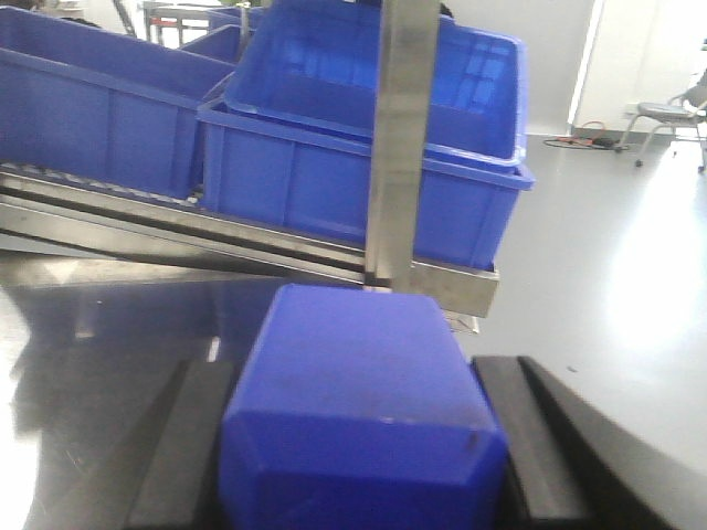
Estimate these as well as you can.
Depth estimate for the surface at <463, 195>, please.
A. 0.262 m B. 0.755 m C. 0.154 m D. 0.444 m
B
Does the surface at <357, 74> or the surface at <588, 255> sit farther from the camera?
A. the surface at <357, 74> B. the surface at <588, 255>
B
Distance of the surface at <48, 505> from camera < 0.76 m?
A. No B. Yes
B
What distance separates the surface at <609, 258> from the camera?
A. 2.550 m B. 0.272 m C. 0.573 m D. 1.209 m
A
How far does the surface at <111, 415> lie from the point of view of this shot?
A. 2.783 m B. 0.491 m C. 1.561 m D. 0.875 m
B
